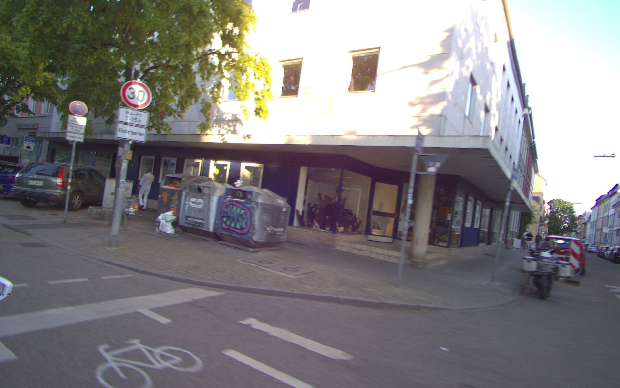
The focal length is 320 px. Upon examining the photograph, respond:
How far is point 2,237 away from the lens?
7005 mm

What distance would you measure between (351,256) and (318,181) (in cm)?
631

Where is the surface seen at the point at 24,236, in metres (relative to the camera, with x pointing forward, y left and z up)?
(7.46, 6.72, -0.76)

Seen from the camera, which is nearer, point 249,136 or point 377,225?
point 249,136

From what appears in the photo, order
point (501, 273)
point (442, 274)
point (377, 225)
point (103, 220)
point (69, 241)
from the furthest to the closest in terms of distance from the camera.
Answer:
point (377, 225) > point (501, 273) > point (103, 220) > point (442, 274) > point (69, 241)

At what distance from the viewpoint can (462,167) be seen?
9922 mm

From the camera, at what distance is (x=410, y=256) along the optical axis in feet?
32.3

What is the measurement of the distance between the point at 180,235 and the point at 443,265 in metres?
8.60

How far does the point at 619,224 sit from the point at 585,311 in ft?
213

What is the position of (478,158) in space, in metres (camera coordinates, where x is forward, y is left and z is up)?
(8.45, -4.42, 1.12)

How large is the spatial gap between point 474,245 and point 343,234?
7.93 meters

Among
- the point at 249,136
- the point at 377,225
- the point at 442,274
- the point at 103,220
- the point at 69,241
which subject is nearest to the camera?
the point at 69,241

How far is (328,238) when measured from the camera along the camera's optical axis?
11026 millimetres

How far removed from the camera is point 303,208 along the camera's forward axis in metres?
12.7

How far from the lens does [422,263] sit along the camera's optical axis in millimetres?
9461

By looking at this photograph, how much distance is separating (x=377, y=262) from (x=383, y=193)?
16.5 ft

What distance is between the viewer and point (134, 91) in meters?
7.07

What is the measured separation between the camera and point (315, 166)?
1150cm

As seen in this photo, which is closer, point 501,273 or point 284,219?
point 284,219

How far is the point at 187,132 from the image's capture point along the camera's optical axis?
1518 cm

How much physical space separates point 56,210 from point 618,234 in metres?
75.5

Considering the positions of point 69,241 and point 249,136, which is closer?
point 69,241

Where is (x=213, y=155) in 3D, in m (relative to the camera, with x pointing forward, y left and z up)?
(14.24, 4.36, 2.03)
